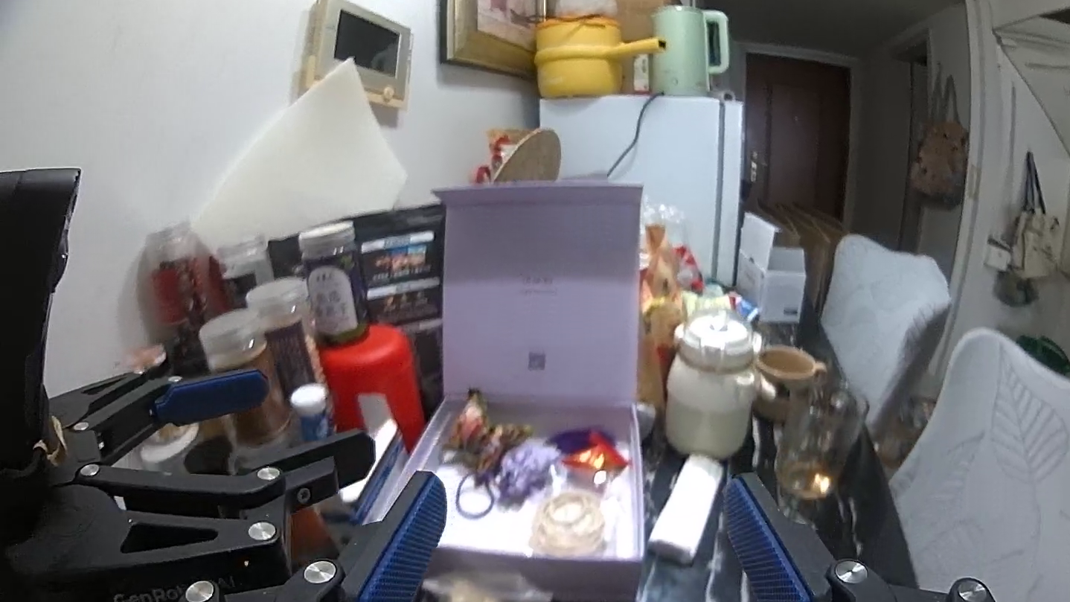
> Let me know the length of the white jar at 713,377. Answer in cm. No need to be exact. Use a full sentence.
The longest measurement of the white jar at 713,377 is around 15 cm.
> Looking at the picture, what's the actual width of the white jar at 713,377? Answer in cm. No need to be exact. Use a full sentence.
A grasp on the white jar at 713,377 requires a jaw opening of about 9 cm.
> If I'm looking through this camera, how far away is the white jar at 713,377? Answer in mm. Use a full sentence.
The camera sees the white jar at 713,377 at a depth of 449 mm.
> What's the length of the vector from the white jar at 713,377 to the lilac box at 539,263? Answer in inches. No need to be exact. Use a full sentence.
The white jar at 713,377 and the lilac box at 539,263 are 9 in apart.
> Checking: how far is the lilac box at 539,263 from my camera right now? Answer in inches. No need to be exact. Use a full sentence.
The lilac box at 539,263 sits 20 in from the camera.
